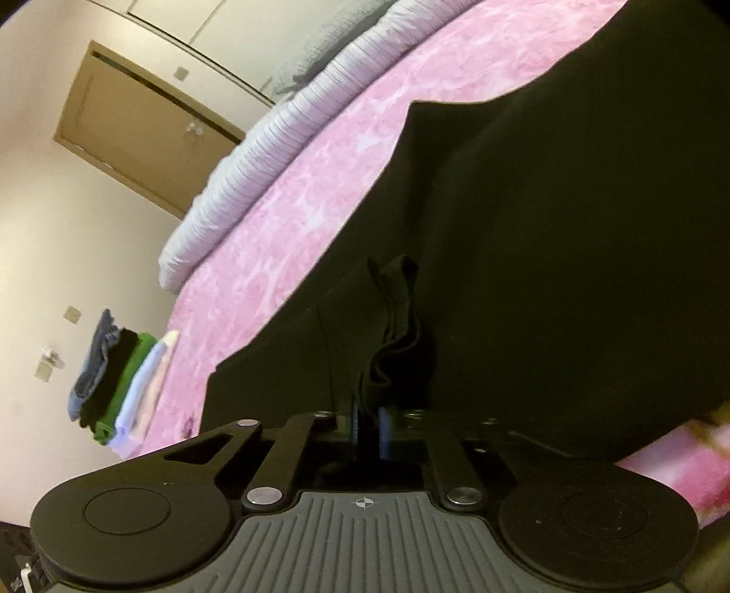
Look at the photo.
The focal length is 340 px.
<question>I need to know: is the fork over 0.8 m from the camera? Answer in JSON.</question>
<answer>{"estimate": null}</answer>
